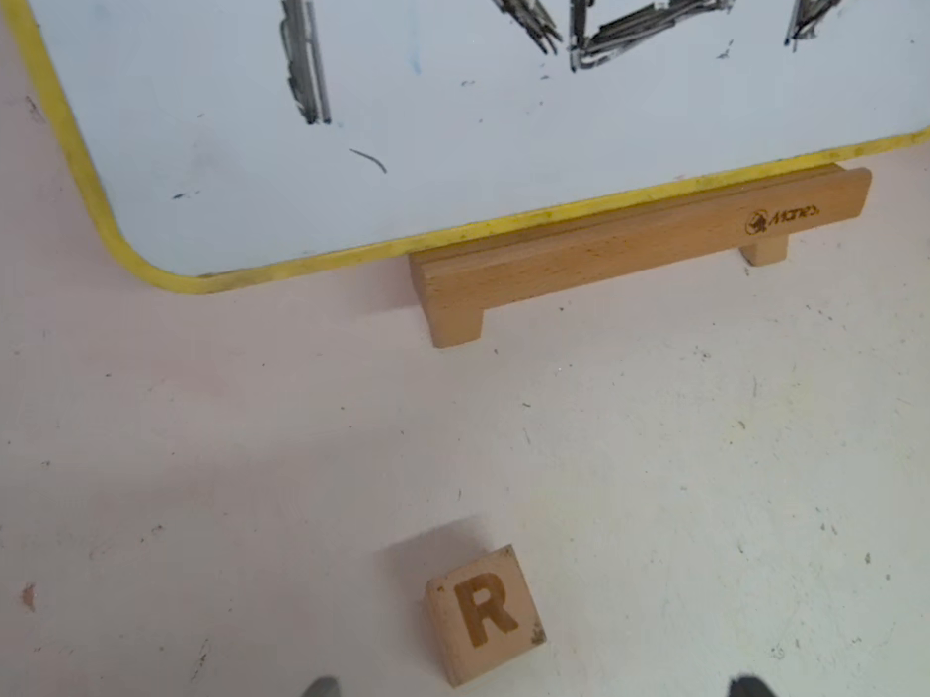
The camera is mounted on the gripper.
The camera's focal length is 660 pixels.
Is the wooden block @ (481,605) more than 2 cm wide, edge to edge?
Yes
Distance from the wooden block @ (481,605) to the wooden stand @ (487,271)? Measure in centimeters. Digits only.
9.9
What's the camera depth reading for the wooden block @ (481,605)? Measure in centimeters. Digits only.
20.2
